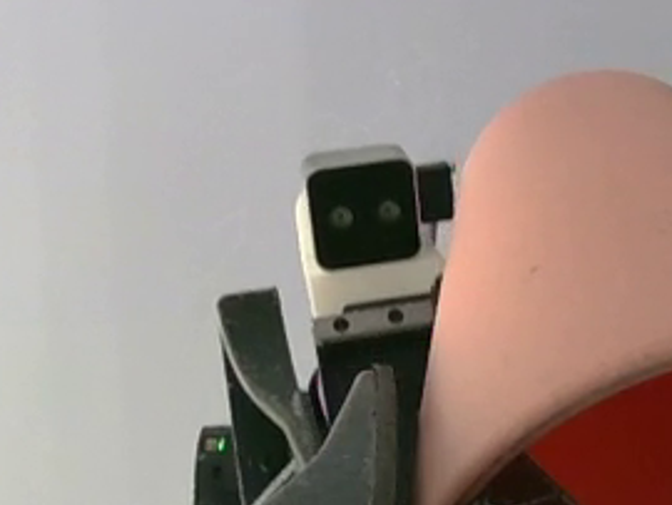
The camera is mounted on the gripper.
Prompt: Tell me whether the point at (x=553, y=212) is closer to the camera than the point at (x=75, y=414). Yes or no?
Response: yes

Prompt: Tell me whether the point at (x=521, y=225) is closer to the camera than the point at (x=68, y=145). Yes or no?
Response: yes

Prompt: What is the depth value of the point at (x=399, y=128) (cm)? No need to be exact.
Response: 89 cm

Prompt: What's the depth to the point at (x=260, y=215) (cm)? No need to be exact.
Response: 89 cm

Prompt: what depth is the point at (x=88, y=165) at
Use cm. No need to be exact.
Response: 89 cm

